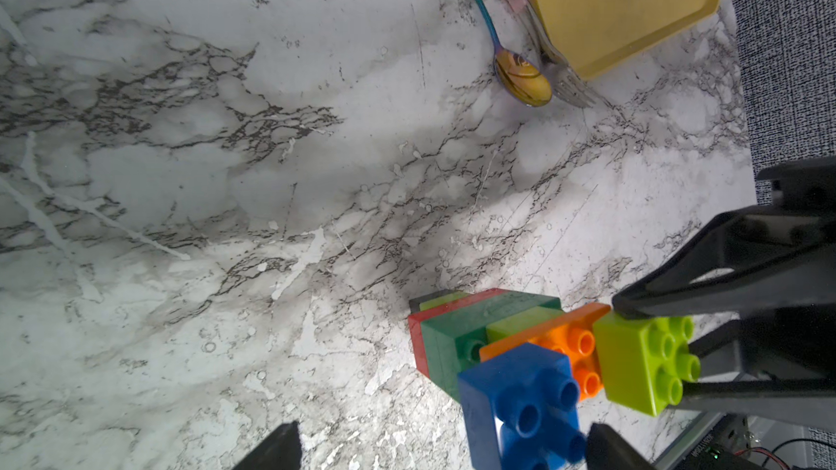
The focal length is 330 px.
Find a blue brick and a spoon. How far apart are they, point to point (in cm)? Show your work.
Blue brick: pixel (530, 379), depth ≈ 8.9 cm
Spoon: pixel (520, 76), depth ≈ 24.9 cm
Gap in the image plane ≈ 16.3 cm
Depth gap = 24.9 − 8.9 = 16.0 cm
Distance = √(gap in the image plane² + depth gap²) = √(16.3² + 16.0²) = 22.8 cm
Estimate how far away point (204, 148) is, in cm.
17.2
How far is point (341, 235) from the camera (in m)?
0.204
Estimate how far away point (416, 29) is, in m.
0.225
